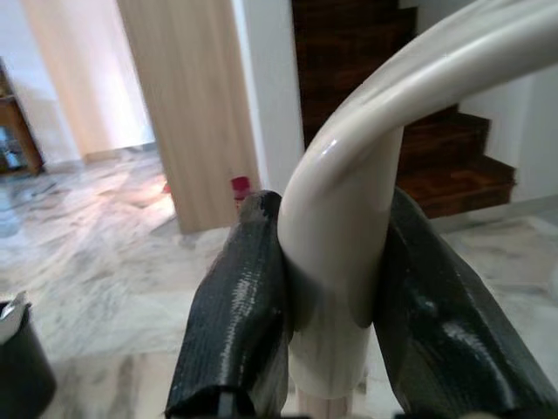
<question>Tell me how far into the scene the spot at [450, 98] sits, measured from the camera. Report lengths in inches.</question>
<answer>3.1 in.</answer>
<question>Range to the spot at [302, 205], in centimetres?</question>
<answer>6.1 cm.</answer>
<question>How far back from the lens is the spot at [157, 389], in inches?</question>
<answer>37.2 in.</answer>
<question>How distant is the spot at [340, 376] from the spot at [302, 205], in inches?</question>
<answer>2.2 in.</answer>
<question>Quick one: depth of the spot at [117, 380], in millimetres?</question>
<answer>983 mm.</answer>
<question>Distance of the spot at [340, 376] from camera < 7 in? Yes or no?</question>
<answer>Yes.</answer>
